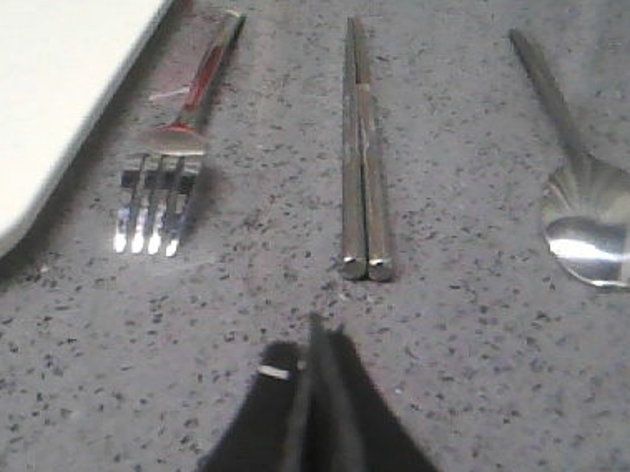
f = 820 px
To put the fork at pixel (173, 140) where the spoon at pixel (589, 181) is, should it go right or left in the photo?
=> right
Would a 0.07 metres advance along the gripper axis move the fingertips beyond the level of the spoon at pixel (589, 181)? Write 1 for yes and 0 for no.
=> 0
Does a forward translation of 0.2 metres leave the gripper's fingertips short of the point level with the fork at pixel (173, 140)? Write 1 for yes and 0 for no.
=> 0
